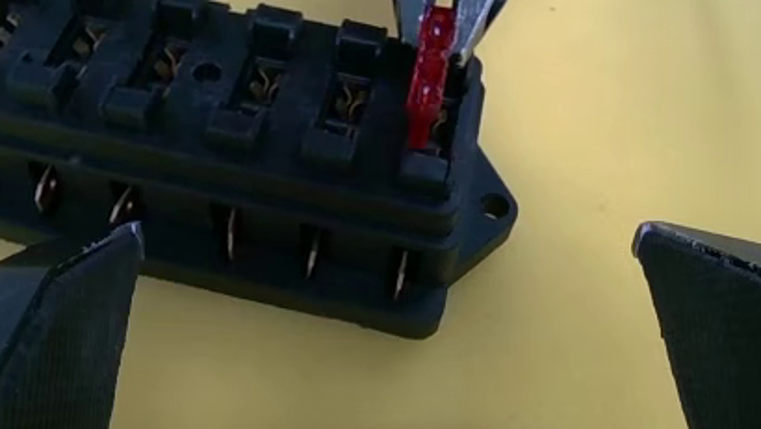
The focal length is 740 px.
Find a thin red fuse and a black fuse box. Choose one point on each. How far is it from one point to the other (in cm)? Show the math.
Thin red fuse: at (424, 104), depth: about 11.1 cm
Black fuse box: at (93, 101), depth: about 12.0 cm
Offset across the image: about 5.2 cm
Depth offset = 12.0 - 11.1 = 0.9 cm
Distance = sqrt(offset across the image^2 + depth offset^2) = sqrt(5.2^2 + 0.9^2) = 5.3 cm
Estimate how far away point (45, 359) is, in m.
0.070
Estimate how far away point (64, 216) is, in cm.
13.0
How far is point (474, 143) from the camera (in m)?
0.118
